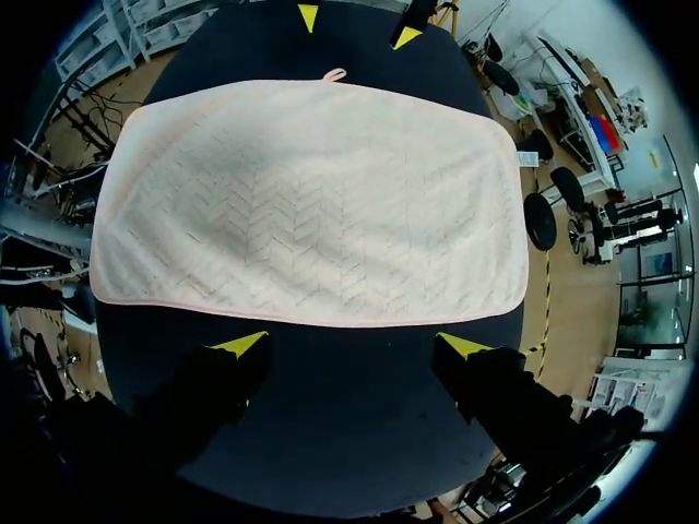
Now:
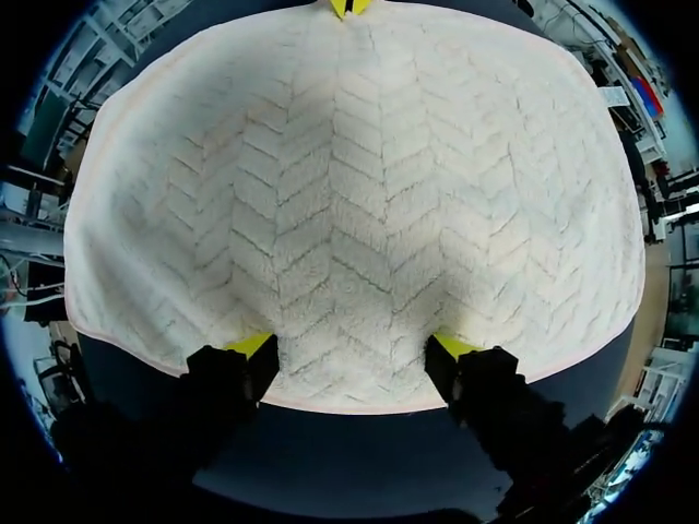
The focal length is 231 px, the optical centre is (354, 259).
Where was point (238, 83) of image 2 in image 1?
[264, 146]
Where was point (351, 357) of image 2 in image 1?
[323, 296]
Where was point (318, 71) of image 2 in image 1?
[312, 152]
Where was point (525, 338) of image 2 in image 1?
[409, 298]
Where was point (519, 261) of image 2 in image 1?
[403, 259]
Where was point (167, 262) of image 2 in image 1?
[224, 250]
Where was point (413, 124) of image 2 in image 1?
[357, 193]
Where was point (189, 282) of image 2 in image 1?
[241, 261]
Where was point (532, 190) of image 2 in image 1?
[416, 225]
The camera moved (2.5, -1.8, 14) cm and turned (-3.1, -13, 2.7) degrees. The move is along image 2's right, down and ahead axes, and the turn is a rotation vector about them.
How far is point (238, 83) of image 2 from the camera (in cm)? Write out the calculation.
Match in image 1: (264, 146)
Lens distortion: too large to triangulate
Estimated depth ~ 11.7 cm
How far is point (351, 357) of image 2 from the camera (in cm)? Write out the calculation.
Match in image 1: (323, 296)
Lens distortion: small
With the camera's turn undone = (323, 296) rotated by (3.1, 13, -2.7) degrees = (377, 283)
Parallax in y = 283 - 357 = -74 px
Pixels from centre = 283 - 259 = 24 px
Depth = (focal length * move down - pixels from centre * move ahead) / parallax = (231 * (-1.8) - 24 * 14) / (-74) = (-415.8 - 336) / (-74) = -751.8 / (-74) = 10.2 cm
